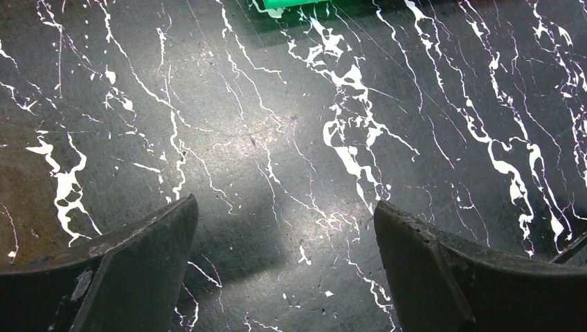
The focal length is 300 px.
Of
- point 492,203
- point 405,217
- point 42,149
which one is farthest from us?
point 492,203

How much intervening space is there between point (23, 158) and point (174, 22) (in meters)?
0.133

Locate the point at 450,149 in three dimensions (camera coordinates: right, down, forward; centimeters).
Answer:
(14.8, -1.8, 27.2)

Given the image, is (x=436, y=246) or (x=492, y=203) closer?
(x=436, y=246)

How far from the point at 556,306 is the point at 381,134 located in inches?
8.34

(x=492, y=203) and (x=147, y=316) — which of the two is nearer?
(x=147, y=316)

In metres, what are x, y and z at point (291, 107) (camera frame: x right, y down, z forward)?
(0.003, -0.048, 0.234)

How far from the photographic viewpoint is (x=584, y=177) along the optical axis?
0.316m

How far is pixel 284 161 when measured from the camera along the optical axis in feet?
0.746

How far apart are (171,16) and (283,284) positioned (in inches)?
8.31

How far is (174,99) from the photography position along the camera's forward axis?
210 mm

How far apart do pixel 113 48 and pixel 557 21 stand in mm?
447

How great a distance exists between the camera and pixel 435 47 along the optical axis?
279 mm

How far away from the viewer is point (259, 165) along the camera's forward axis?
22.2 centimetres

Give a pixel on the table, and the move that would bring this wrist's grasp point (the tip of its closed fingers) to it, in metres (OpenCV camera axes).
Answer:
(257, 138), offset (-0.021, -0.040, 0.074)

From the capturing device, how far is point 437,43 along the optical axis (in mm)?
281

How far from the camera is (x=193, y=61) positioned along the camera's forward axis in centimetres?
21.7

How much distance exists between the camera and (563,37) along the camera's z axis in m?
0.331
